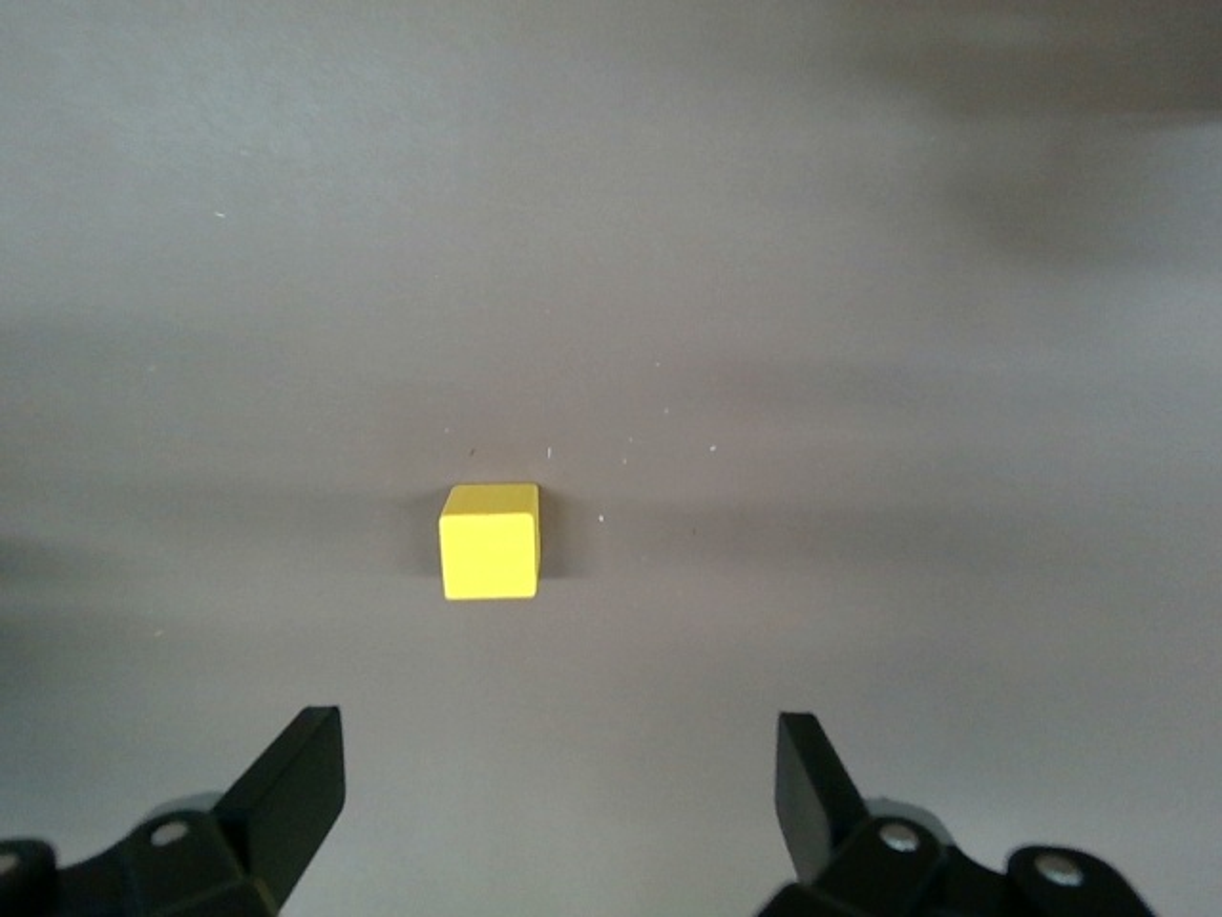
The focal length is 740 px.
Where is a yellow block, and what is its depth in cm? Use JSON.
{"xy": [489, 520], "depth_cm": 38.7}
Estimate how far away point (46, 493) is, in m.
0.432
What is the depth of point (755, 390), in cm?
41.7
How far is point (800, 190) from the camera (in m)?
0.385
